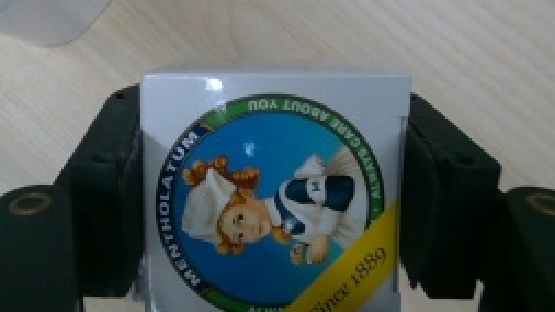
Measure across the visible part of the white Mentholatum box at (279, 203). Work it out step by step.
Physical size ≈ 4.4 cm
Edge pixels: (145, 203), (398, 203)
Apparent size = 398 − 145 = 253 px
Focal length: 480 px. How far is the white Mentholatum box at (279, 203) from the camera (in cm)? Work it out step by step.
Depth = focal length × physical size ÷ apparent size = 480 × 4.4 ÷ 253 = 8.3 cm
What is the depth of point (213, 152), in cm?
8.1
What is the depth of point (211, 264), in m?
0.083
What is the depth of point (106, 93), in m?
0.249
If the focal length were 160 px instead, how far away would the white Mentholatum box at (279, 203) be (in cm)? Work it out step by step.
Depth = focal length × physical size ÷ apparent size = 160 × 4.4 ÷ 253 = 2.8 cm
